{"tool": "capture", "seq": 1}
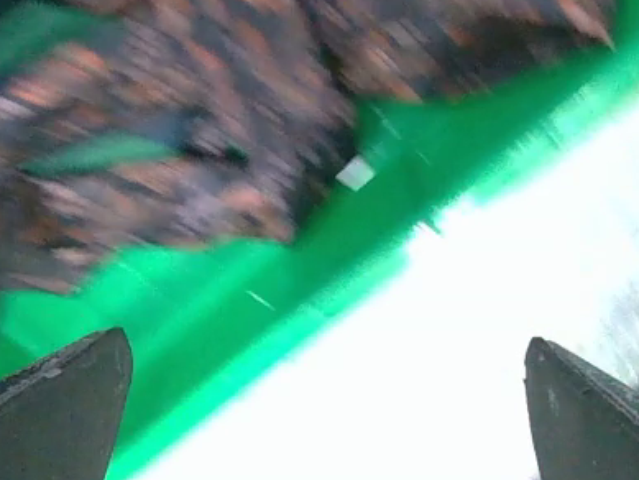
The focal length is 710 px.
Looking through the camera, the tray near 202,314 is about 28 cm away.
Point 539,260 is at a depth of 27 cm.
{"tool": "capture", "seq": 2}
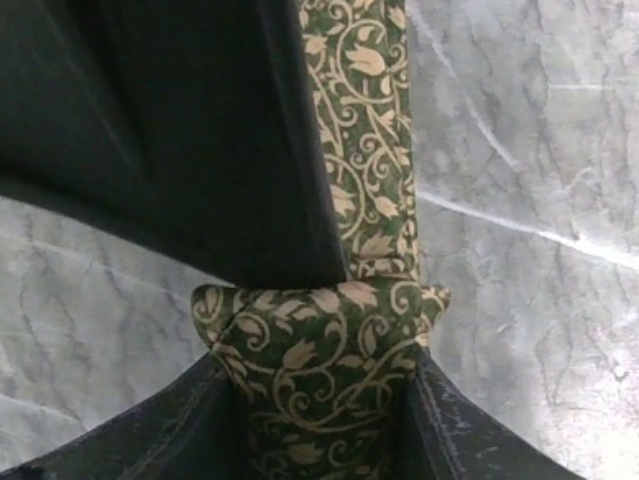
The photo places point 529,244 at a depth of 16 cm.
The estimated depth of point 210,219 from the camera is 10 cm.
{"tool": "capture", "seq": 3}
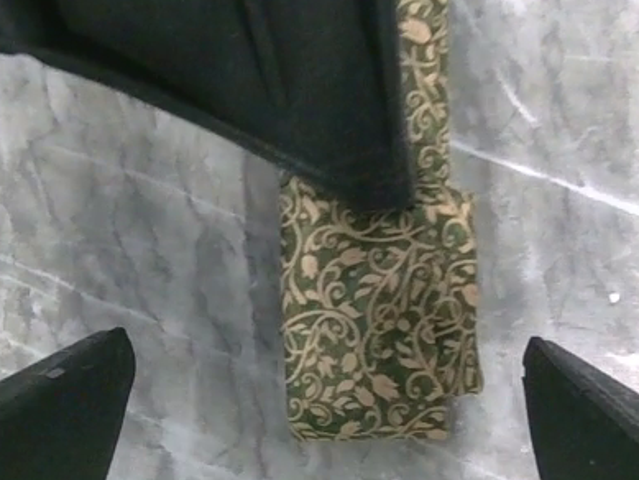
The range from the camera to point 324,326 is 16 cm.
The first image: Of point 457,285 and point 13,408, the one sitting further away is point 457,285.
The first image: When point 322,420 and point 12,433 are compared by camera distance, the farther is point 322,420.
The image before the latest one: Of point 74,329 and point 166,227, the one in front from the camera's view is point 166,227.
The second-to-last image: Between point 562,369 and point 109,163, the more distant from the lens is point 562,369.
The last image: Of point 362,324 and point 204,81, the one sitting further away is point 362,324.
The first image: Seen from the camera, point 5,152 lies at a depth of 23 cm.
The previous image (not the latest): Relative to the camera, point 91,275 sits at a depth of 16 cm.
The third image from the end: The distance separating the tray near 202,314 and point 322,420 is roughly 7 cm.
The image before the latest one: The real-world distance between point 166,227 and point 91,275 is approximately 7 cm.
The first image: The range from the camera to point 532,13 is 20 cm.
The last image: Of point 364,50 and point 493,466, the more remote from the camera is point 493,466.
